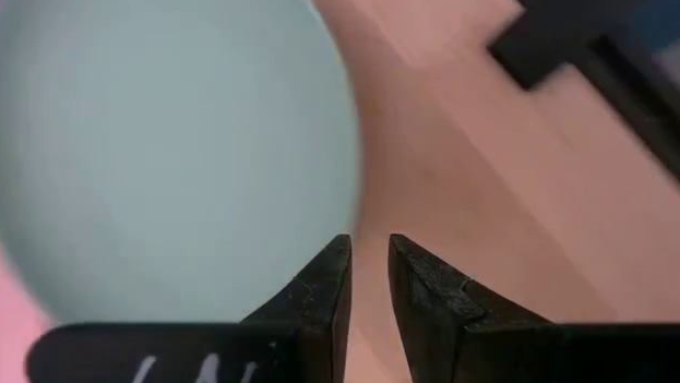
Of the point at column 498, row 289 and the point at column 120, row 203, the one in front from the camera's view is the point at column 498, row 289.
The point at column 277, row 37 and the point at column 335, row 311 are 5.4 inches apart.
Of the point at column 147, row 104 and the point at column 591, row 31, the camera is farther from the point at column 147, row 104.
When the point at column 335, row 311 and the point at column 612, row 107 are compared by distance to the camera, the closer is the point at column 335, row 311.
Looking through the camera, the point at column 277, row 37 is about 6.3 inches away.
